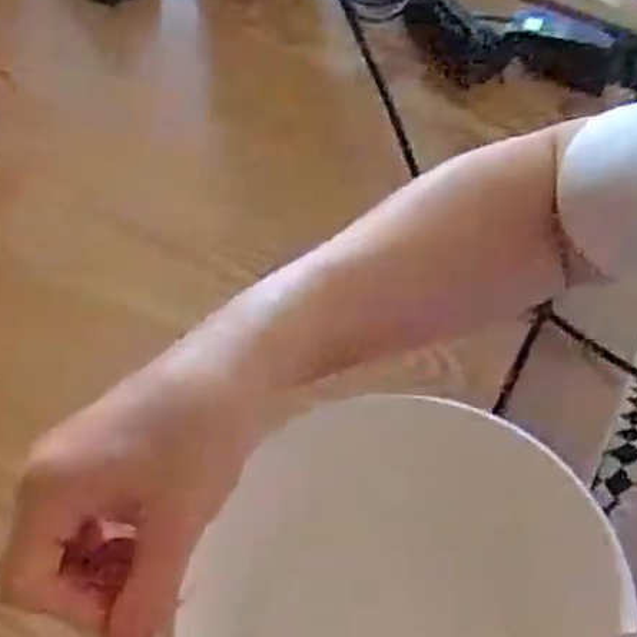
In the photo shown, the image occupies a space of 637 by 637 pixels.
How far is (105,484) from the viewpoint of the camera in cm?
33.3

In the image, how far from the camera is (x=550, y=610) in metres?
0.485

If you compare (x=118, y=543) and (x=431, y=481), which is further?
(x=431, y=481)

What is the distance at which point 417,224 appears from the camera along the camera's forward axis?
1.396 feet

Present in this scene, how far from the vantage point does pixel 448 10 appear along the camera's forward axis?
0.634 meters

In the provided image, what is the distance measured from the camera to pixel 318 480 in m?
0.493

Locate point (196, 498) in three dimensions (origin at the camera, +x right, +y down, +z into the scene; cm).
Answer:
(-4.3, 6.4, 34.5)

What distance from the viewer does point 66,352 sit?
0.535m

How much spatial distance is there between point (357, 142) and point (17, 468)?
0.980 ft

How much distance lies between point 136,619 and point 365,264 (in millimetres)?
163

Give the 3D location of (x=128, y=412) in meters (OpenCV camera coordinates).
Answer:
(-0.065, 0.032, 0.334)

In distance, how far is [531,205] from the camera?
0.446m

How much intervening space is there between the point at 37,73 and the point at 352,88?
206 millimetres

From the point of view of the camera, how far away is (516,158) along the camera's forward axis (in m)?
0.450

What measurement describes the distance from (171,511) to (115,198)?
0.300m

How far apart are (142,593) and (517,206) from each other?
235 millimetres

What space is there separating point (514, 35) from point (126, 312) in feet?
0.990

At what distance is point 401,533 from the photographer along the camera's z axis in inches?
19.46

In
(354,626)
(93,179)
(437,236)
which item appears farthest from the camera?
(93,179)

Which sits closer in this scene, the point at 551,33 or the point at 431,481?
the point at 431,481

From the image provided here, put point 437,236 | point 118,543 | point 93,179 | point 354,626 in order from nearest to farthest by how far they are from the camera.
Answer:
point 118,543 < point 437,236 < point 354,626 < point 93,179

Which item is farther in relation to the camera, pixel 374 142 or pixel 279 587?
pixel 374 142

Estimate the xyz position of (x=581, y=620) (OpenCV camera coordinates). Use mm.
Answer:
(131, 150, 481)
